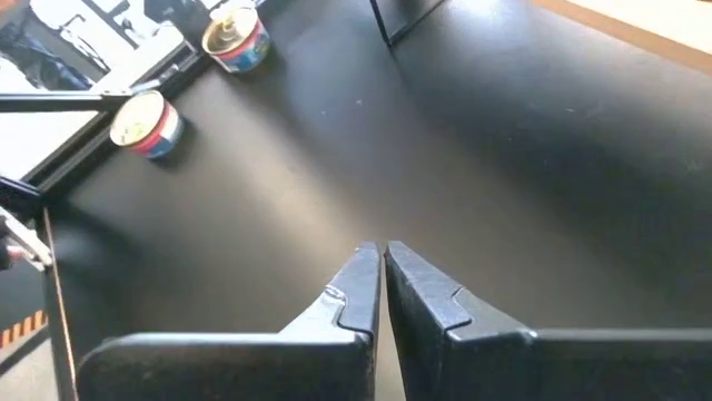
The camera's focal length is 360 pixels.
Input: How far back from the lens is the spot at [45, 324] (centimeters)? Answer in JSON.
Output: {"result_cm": 43.7}
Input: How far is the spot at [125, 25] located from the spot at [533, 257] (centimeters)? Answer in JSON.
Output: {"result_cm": 62.6}
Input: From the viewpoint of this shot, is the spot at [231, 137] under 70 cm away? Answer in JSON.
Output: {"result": true}
